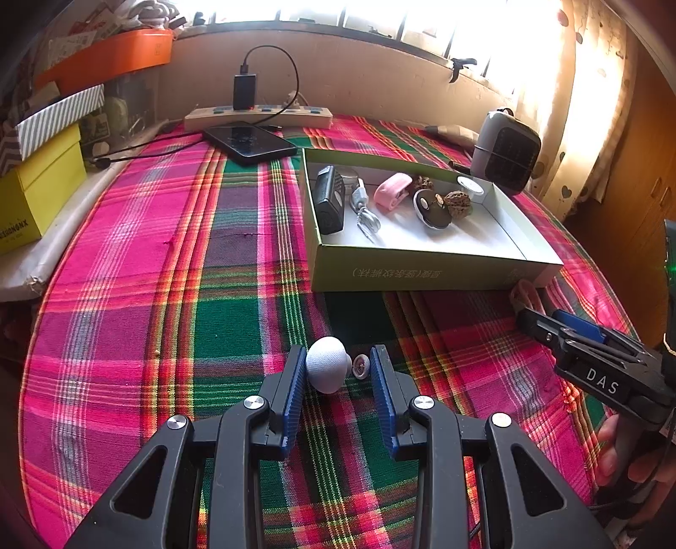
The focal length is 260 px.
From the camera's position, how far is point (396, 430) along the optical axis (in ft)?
0.232

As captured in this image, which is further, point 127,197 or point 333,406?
point 127,197

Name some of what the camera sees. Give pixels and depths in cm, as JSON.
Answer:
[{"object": "plaid tabletop", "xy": [148, 262], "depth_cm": 14.5}]

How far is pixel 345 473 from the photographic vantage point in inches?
3.70

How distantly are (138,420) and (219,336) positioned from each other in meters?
0.065

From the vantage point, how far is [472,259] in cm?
15.0

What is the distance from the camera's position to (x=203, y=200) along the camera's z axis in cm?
19.8

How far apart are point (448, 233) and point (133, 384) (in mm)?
265

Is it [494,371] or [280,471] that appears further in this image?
[494,371]

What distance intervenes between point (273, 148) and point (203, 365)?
253mm

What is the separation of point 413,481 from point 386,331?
0.085 m

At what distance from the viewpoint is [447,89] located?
481 mm

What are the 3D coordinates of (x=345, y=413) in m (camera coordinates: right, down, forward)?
(0.004, 0.059, 0.113)

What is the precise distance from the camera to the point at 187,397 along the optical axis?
0.333ft

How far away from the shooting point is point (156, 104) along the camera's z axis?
0.342 m

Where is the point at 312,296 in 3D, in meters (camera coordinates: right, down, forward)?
(-0.015, 0.006, 0.153)

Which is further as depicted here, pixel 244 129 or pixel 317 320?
pixel 244 129

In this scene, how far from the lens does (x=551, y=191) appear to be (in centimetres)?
65.5
